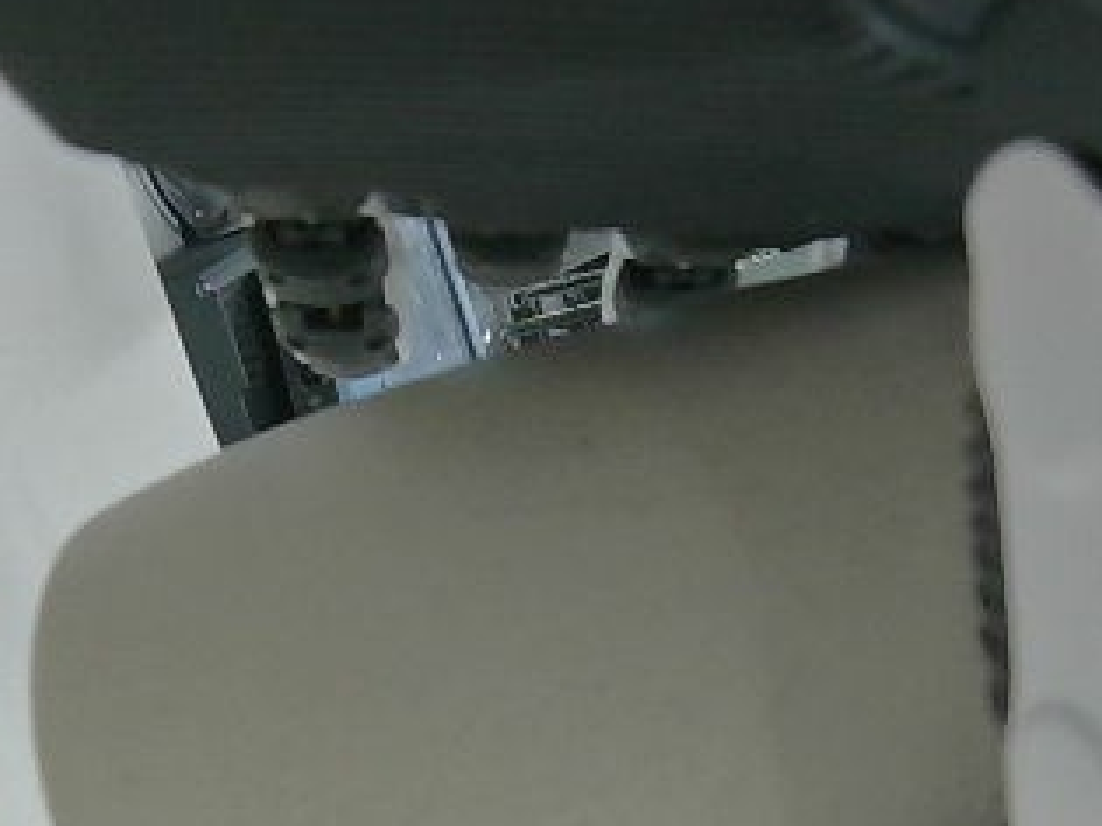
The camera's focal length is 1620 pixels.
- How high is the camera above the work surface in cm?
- 18.5 centimetres
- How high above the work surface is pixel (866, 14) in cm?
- 18.9 centimetres
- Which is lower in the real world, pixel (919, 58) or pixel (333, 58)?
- pixel (333, 58)
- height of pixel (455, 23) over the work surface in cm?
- 17.0 centimetres
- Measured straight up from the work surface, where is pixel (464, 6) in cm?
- 17.0 centimetres
